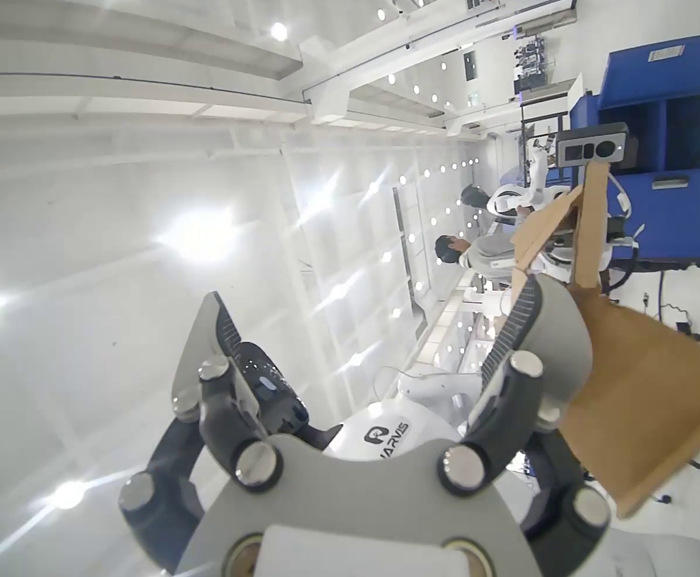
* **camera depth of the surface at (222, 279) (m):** 3.70
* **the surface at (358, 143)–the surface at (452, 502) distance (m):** 5.94
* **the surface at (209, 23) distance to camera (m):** 3.15
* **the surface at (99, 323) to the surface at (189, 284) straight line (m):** 0.98
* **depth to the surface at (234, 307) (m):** 3.77
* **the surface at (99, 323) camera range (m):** 2.85
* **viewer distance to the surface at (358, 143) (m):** 5.26
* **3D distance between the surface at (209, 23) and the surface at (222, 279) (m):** 3.21
